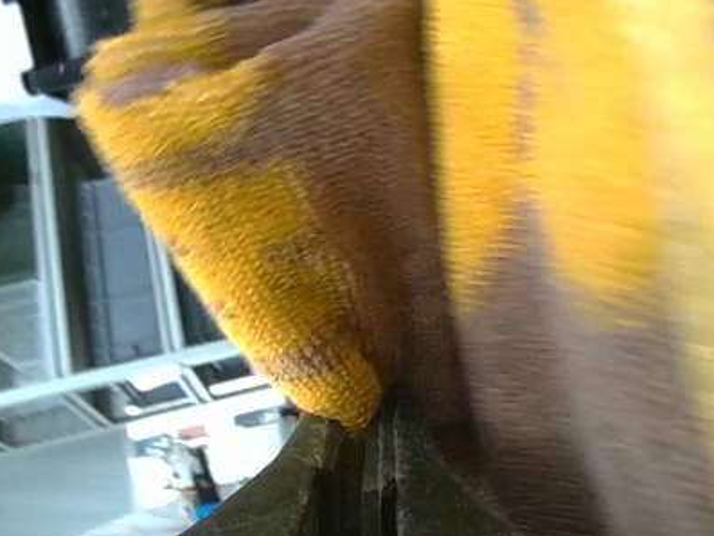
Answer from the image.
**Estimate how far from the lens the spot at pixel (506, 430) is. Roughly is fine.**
~0.11 m

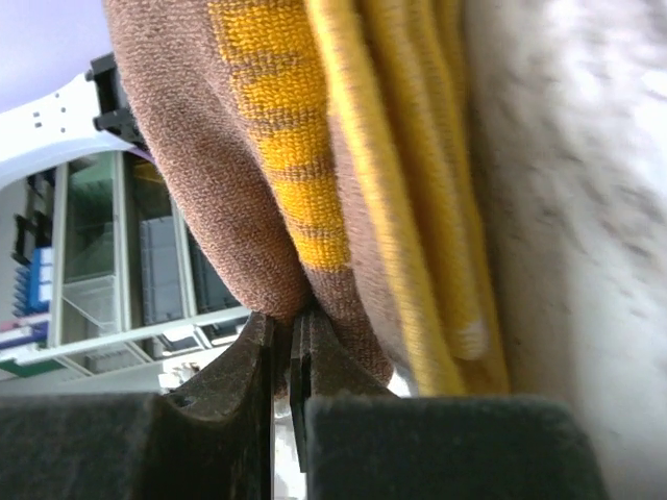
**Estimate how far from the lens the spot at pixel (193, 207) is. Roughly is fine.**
~0.12 m

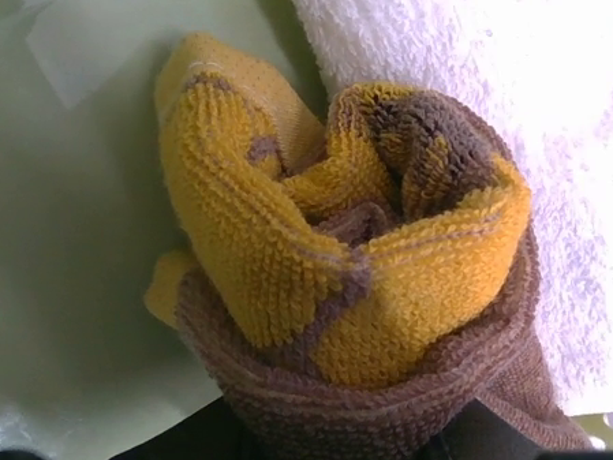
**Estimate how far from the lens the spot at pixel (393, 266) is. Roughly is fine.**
~0.08 m

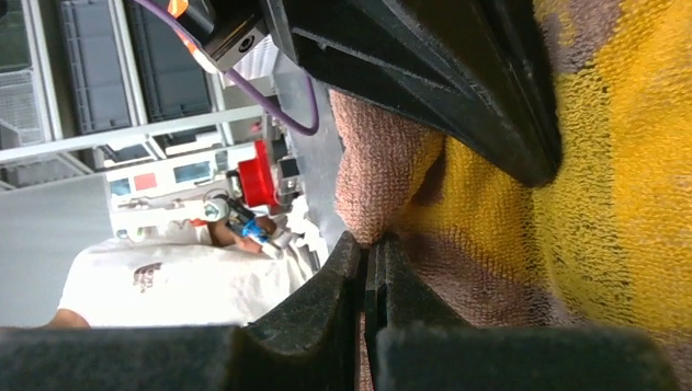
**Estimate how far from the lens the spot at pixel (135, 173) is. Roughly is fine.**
~2.39 m

